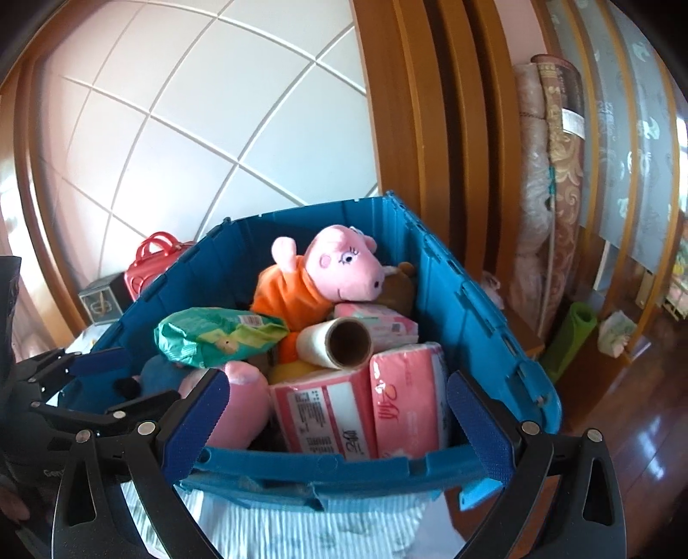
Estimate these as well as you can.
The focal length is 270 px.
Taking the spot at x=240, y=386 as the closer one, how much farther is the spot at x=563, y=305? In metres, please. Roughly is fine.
0.67
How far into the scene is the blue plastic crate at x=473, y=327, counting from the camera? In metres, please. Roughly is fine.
0.18
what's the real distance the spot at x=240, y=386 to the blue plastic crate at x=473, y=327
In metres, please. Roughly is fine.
0.19
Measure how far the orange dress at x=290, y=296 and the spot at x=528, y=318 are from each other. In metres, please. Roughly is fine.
1.01
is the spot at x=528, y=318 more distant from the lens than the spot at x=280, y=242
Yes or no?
Yes.
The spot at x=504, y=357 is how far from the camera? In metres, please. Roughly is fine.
0.14
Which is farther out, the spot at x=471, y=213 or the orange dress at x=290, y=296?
spot at x=471, y=213
